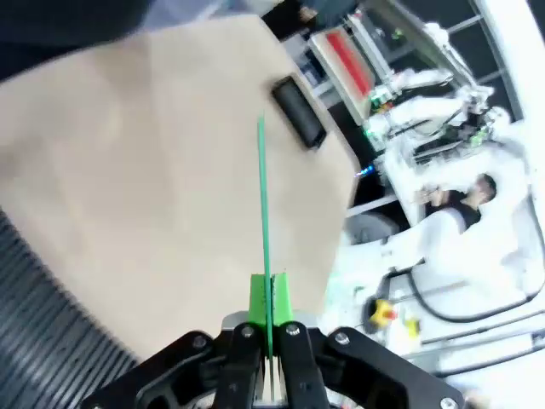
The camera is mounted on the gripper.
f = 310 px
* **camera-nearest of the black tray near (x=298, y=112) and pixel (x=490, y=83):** The black tray near (x=298, y=112).
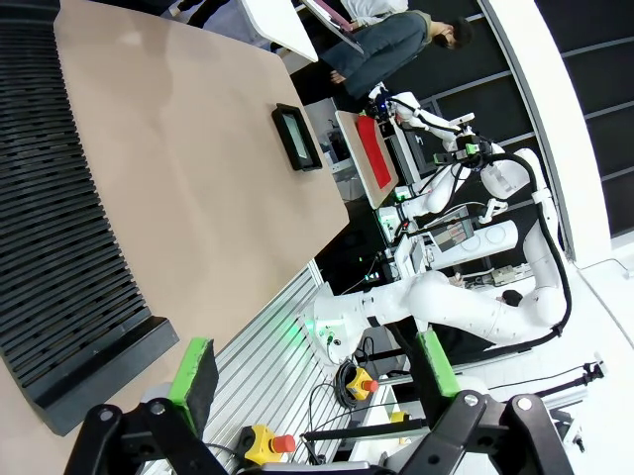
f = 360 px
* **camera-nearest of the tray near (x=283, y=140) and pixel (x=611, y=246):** The tray near (x=283, y=140).
